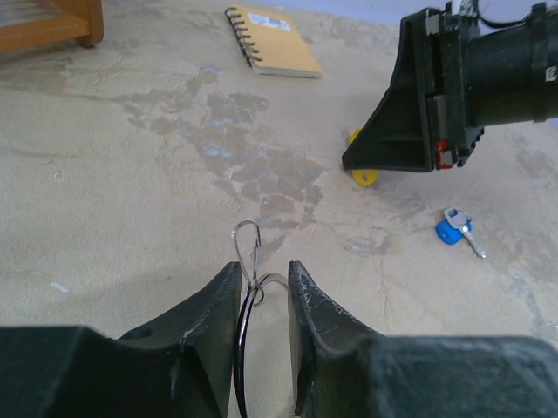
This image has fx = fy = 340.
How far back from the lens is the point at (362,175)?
29.6 centimetres.
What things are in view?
Notebook, key, blue and yellow round objects, metal tool, wooden item, robot grippers
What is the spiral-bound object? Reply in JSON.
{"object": "notebook"}
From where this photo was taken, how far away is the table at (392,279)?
25.2 centimetres.
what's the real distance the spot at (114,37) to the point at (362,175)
24.8 centimetres.
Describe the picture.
Two black robot grippers work over a worn, pale surface, one holding a metal tool and the other at a yellow object, with a notebook and a key nearby.
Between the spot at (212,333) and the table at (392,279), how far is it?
19.7 centimetres.
